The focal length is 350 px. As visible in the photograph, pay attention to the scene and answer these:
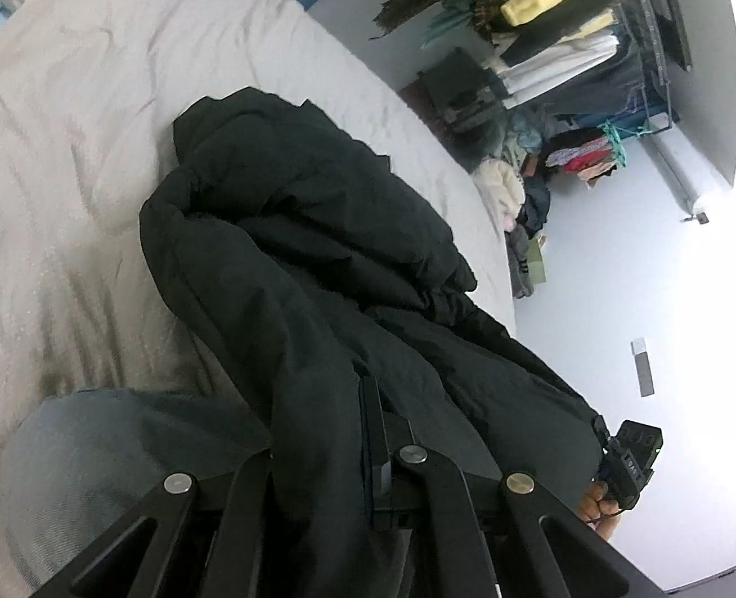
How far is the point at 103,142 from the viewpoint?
0.857ft

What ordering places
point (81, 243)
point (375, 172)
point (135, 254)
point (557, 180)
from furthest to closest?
point (557, 180) → point (375, 172) → point (135, 254) → point (81, 243)

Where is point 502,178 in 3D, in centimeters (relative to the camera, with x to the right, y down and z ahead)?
(91.1, -80.7, 212.1)

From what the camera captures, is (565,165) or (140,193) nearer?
(140,193)

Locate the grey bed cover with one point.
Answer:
[46, 142]

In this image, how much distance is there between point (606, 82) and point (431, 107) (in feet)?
3.86

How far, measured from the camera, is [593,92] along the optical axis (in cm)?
134.7

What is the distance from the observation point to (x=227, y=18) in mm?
486

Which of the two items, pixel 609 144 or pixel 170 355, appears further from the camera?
pixel 609 144

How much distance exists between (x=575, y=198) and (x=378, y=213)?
247.8 cm

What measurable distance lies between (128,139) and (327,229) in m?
0.25

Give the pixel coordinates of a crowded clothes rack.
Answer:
(553, 18)

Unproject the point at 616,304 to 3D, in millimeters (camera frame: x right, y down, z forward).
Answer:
(1563, 39, 1777)

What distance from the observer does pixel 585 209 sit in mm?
2090

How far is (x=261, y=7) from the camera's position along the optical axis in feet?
1.95

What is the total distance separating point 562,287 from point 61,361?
242.3cm

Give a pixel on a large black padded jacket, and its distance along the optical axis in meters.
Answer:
[311, 232], 0.288 meters

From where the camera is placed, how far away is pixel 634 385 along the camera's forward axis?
153.7cm

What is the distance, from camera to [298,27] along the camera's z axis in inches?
27.36

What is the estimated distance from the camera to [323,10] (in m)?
1.76
